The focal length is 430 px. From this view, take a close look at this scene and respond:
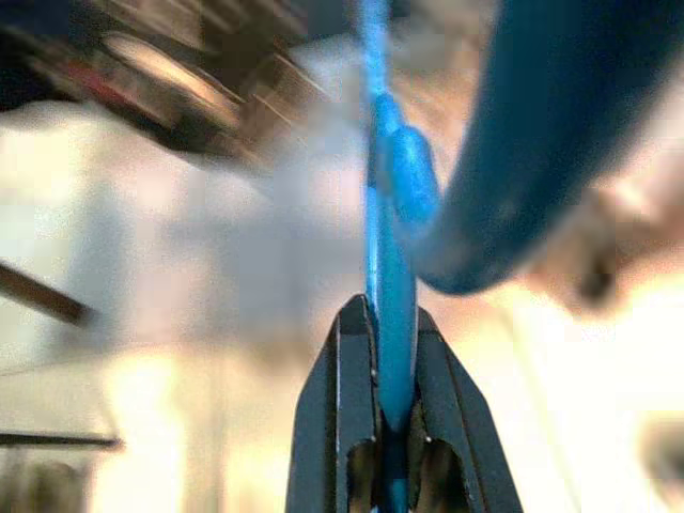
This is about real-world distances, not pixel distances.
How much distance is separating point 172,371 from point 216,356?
0.099 metres

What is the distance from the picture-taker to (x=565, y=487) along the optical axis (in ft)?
2.180

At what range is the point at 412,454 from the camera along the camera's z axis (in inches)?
2.76

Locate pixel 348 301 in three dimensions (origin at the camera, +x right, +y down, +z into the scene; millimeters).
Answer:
(2, 11, 93)

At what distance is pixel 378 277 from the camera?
0.221 feet

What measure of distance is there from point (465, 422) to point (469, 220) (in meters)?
0.037

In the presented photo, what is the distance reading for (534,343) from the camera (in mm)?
791

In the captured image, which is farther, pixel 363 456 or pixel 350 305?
pixel 350 305

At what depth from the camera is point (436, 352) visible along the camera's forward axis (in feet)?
0.267

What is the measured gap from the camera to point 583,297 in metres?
0.807

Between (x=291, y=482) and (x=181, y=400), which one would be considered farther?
(x=181, y=400)

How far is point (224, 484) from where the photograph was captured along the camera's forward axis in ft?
2.489

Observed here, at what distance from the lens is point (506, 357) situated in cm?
78.5

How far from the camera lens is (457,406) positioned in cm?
7.1

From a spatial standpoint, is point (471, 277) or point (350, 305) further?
point (350, 305)

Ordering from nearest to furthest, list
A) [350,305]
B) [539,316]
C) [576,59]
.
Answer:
[576,59] → [350,305] → [539,316]

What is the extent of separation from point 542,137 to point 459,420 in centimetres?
4.6

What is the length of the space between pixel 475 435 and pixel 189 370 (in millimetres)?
898

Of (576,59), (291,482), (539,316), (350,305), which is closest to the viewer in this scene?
(576,59)

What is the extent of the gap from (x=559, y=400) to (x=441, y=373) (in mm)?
781

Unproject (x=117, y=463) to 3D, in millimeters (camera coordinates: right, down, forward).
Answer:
(-430, 407, 817)

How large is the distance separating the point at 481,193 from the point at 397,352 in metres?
0.033

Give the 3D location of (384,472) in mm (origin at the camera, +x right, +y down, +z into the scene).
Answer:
(7, 37, 71)
